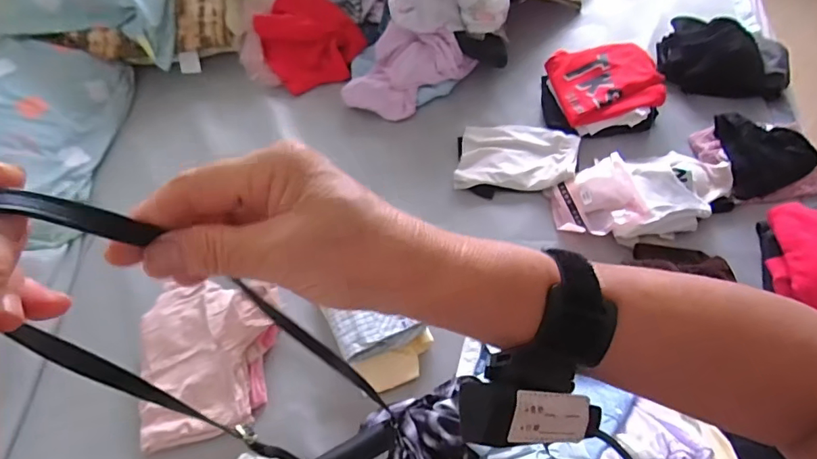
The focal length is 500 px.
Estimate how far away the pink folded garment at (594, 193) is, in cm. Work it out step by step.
Opposite edges: (555, 226), (635, 185)
True span ≈ 18.3 cm
Span in the image = sqrt((635 - 555)^2 + (226 - 185)^2) = 90 px
Distance from the camera = focal length * true span / span in the image = 500 * 18.3 / 90 = 101.7 cm
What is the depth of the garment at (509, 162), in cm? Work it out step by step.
Opposite edges: (460, 157), (577, 160)
True span ≈ 25.5 cm
Span in the image = sqrt((577 - 460)^2 + (160 - 157)^2) = 117 px
Distance from the camera = focal length * true span / span in the image = 500 * 25.5 / 117 = 109.0 cm
